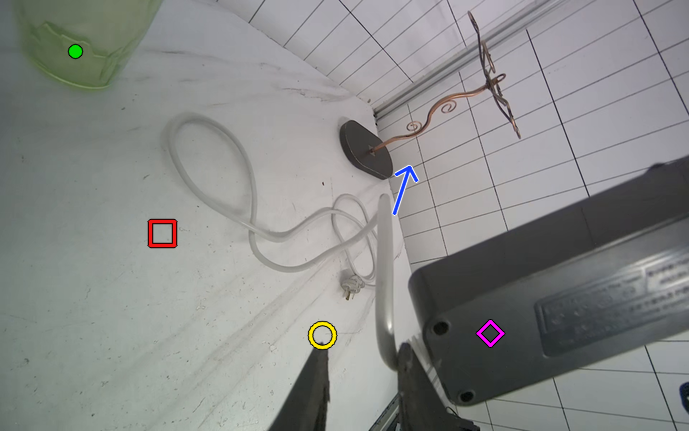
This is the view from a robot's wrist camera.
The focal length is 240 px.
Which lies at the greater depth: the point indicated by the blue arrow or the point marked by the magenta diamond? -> The point indicated by the blue arrow is deeper.
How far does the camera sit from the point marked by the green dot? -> The camera is 7.8 inches from the point marked by the green dot.
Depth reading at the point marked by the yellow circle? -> Maybe 15.2 inches.
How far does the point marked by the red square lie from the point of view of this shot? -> Maybe 10.0 inches.
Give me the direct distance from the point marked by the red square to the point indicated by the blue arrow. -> Looks like 25.6 inches.
